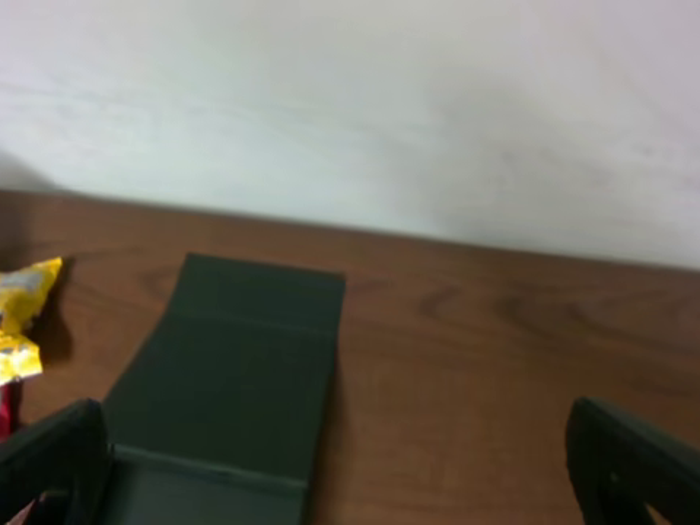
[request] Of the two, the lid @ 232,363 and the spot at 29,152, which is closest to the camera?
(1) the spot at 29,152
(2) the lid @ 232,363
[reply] (2)
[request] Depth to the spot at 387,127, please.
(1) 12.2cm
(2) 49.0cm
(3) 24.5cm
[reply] (2)
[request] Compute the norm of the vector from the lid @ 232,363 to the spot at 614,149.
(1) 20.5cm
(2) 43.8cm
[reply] (2)
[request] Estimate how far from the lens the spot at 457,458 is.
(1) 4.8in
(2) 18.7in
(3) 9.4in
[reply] (2)
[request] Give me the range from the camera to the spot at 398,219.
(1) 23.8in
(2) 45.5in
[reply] (1)
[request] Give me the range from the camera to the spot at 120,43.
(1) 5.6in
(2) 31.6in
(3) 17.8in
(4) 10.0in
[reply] (3)
